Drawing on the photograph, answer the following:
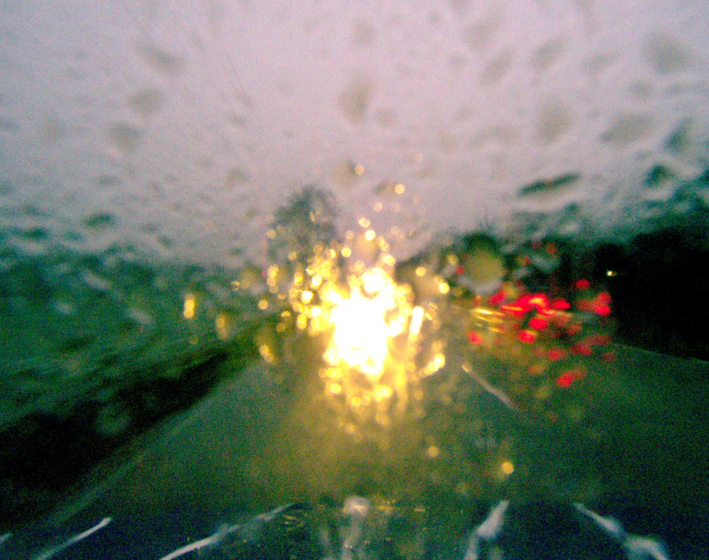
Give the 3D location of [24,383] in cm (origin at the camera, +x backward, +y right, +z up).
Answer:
(-1715, -1309, -413)

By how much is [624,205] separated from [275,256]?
29.4 m

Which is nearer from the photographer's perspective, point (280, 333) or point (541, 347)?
point (541, 347)

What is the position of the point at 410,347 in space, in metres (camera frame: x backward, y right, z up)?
(-10.60, 1.45, -1.68)

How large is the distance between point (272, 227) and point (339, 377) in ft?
114

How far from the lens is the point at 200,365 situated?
336 inches

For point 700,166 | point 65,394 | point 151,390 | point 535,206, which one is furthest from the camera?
point 535,206

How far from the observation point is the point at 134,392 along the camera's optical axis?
6000mm

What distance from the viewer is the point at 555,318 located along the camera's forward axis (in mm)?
6873

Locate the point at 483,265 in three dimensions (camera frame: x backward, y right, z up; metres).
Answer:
(-36.70, 11.31, 1.23)

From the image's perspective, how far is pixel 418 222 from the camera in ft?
8.95

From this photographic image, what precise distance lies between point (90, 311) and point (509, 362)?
7044 centimetres

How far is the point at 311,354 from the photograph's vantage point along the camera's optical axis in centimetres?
1037

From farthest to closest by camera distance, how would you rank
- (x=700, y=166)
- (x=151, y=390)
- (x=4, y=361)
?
(x=4, y=361) > (x=700, y=166) > (x=151, y=390)

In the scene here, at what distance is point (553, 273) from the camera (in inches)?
893

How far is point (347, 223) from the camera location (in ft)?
142

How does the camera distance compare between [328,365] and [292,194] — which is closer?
[328,365]

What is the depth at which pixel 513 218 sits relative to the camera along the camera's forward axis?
112 ft

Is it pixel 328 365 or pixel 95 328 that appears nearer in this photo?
pixel 328 365

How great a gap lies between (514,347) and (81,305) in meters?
89.2

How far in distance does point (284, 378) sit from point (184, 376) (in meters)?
1.68

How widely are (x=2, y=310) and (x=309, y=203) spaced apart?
2244 inches

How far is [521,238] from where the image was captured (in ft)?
113
